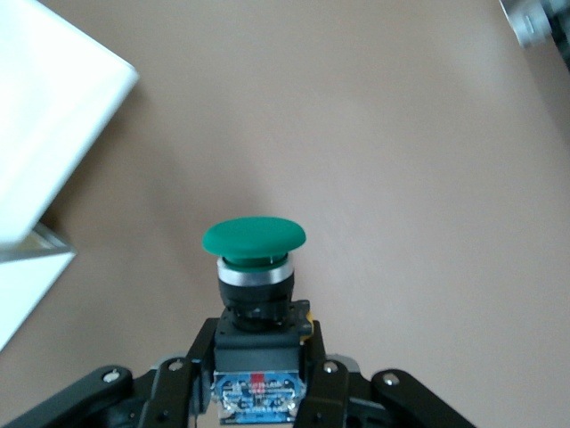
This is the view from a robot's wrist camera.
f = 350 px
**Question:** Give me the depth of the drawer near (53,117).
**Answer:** 32.3 centimeters

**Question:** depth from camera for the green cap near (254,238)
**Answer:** 12.9 centimeters

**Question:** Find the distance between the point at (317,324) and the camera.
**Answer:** 15.2 centimeters

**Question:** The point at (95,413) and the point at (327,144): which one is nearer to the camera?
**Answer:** the point at (95,413)

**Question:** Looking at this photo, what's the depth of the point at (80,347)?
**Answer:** 40.0 centimeters

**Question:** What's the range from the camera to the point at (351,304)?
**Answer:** 39.3 centimeters

